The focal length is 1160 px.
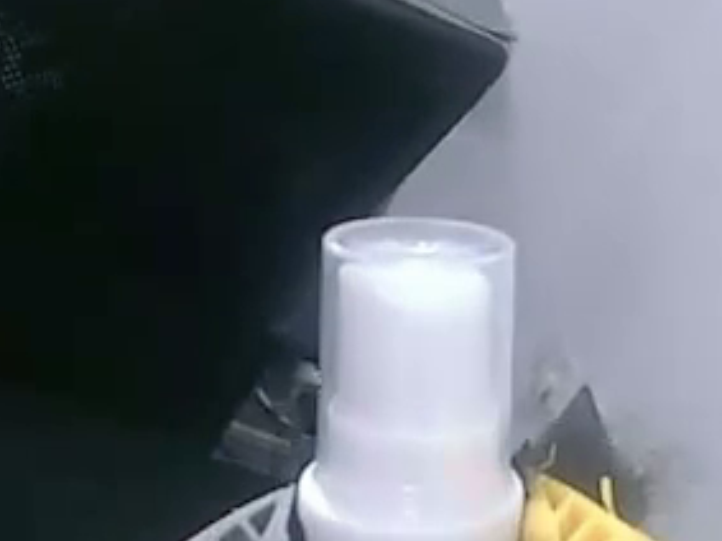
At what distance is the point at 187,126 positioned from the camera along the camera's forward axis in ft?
2.03

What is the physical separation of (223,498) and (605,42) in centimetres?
146.1

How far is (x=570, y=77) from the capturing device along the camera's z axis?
1.89 m

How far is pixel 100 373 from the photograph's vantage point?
2.407 feet

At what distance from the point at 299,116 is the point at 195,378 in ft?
0.70

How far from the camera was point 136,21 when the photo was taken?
58.0cm

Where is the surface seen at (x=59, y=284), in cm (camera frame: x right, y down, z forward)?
(-17.3, 0.8, 68.8)

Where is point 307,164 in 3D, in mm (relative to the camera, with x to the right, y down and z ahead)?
(-29, -57, 632)

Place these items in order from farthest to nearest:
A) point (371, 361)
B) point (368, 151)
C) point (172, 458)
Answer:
point (368, 151)
point (172, 458)
point (371, 361)

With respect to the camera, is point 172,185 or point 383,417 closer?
point 383,417

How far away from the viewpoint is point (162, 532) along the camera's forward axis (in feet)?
1.63

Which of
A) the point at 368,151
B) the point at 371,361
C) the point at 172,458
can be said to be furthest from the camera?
the point at 368,151

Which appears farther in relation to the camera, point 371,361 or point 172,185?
point 172,185

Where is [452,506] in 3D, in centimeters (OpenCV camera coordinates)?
(0.9, 2.4, 11.8)

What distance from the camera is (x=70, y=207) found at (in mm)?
654

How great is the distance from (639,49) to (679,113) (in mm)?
189

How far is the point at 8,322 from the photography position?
70.0 cm

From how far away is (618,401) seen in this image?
59.71 inches

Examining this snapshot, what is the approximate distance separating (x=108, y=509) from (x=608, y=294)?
4.058 ft

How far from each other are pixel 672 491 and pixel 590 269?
449 mm

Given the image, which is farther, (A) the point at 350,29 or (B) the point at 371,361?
(A) the point at 350,29

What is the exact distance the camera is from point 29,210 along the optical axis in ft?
2.15

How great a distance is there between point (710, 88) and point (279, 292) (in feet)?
3.42
